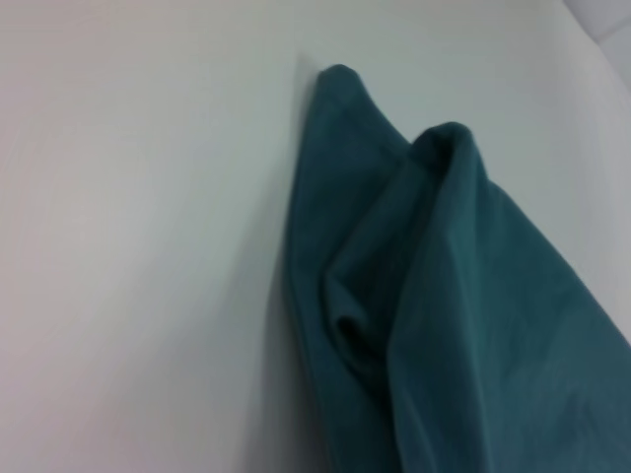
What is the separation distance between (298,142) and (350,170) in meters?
0.034

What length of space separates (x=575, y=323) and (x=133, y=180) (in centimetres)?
31.1

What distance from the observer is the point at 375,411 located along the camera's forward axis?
23.1cm

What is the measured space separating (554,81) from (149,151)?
553mm

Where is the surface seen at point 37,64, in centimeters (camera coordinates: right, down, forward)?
(-8.4, -5.5, 18.9)

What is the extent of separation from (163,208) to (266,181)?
55mm

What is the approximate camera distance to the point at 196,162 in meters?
0.220

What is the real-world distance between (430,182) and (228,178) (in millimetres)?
143

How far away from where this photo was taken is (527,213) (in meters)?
0.428

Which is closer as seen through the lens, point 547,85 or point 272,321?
point 272,321

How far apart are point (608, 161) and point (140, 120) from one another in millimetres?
604

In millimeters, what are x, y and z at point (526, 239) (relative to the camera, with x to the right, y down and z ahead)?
(143, 0, 396)

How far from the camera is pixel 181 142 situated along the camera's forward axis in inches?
8.61

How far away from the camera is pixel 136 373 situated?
170 mm

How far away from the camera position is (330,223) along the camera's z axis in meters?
0.261

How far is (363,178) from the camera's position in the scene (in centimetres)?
29.5

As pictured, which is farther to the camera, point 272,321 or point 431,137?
point 431,137

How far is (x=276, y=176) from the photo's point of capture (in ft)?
0.818

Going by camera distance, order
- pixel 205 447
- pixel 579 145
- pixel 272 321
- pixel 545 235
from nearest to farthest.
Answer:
1. pixel 205 447
2. pixel 272 321
3. pixel 545 235
4. pixel 579 145

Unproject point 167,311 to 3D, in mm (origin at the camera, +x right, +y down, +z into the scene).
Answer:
(-44, 22, 185)

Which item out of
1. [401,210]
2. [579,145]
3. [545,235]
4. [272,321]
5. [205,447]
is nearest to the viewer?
[205,447]

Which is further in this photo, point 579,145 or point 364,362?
point 579,145

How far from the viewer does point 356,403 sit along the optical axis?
0.226 meters
